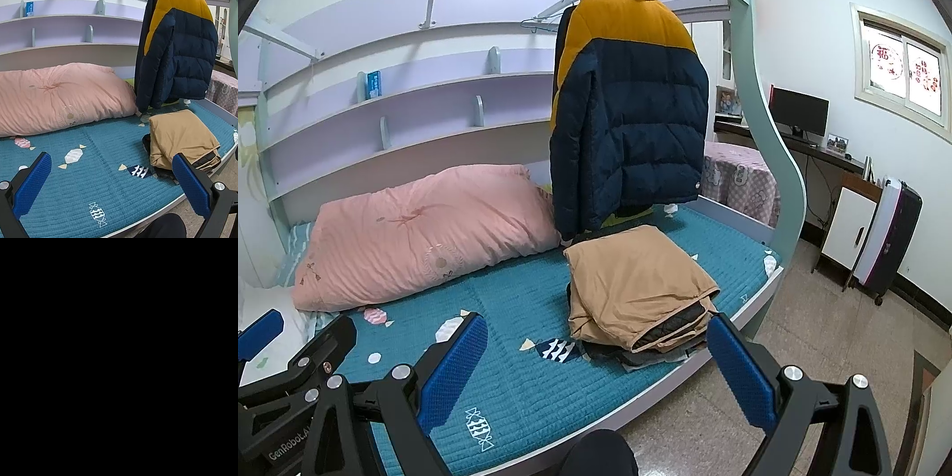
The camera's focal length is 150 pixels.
Under 50 in from the camera, the teal bed at (75, 189)? Reply YES or NO.
Answer: YES
Under 10 in from the camera, the folded tan garment at (181, 137)? Reply YES or NO.
Answer: NO
Under 70 in from the camera, pixel (213, 88)? Reply YES or NO.
Answer: YES
Under 50 in from the camera, the pink duvet at (52, 99)? Reply YES or NO.
Answer: YES
